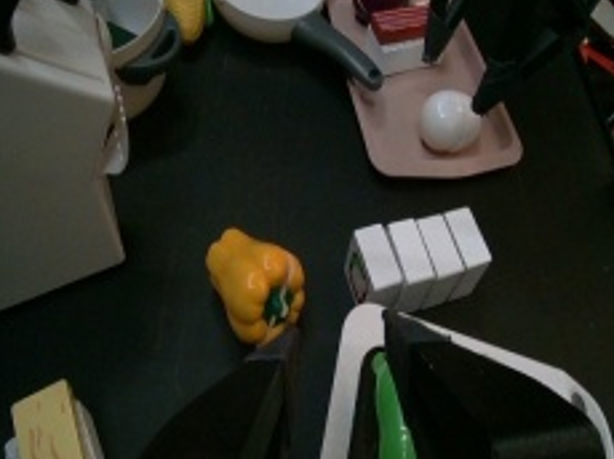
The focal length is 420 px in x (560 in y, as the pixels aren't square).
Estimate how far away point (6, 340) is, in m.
0.26
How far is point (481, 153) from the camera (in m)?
0.39
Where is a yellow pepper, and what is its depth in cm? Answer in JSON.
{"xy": [254, 281], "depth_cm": 24.1}
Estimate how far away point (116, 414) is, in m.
0.25
